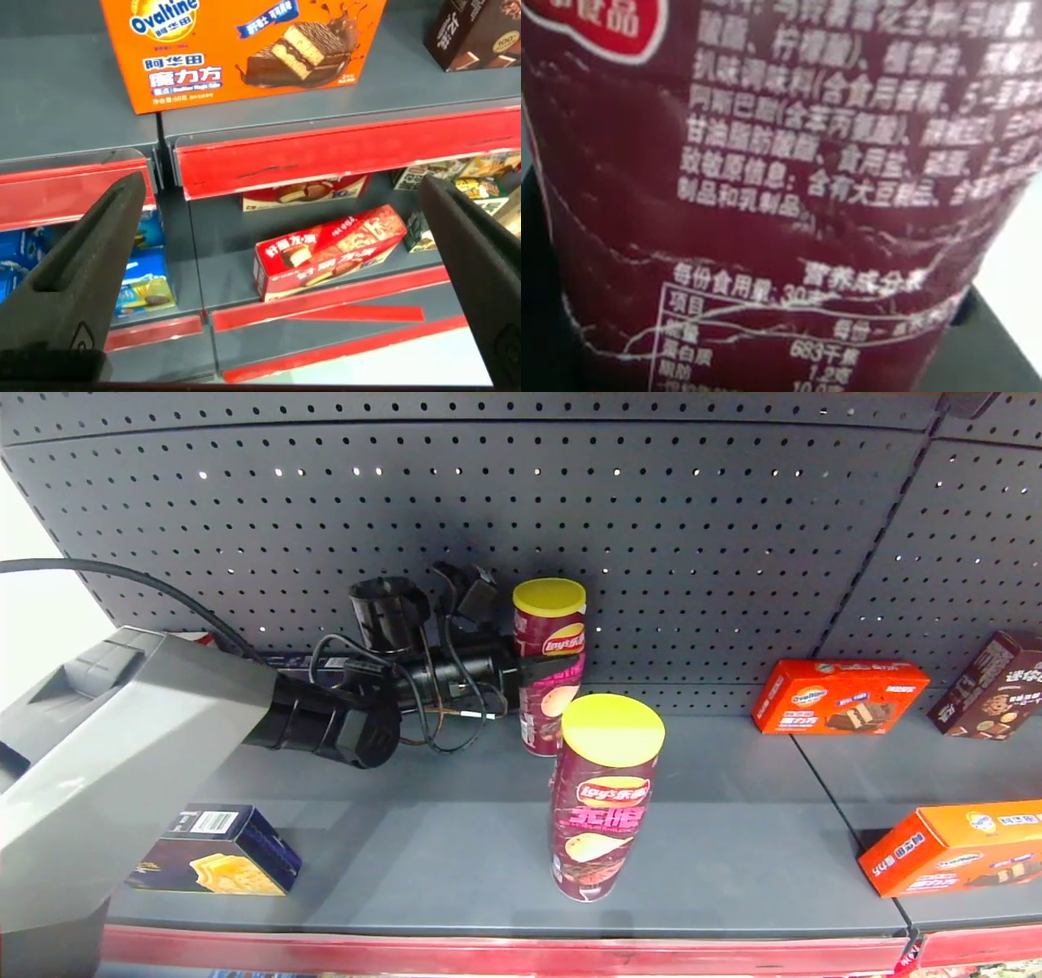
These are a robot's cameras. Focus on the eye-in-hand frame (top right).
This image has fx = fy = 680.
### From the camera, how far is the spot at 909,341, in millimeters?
The camera is 65 millimeters from the spot at 909,341.

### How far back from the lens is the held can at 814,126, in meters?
It's about 0.047 meters away.

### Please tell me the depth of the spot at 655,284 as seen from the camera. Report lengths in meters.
It's roughly 0.058 meters from the lens.

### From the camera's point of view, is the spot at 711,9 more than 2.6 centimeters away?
yep

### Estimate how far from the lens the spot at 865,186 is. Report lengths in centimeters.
Approximately 5.0 centimeters.

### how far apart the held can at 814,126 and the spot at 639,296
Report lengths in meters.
It comes to 0.024 meters.

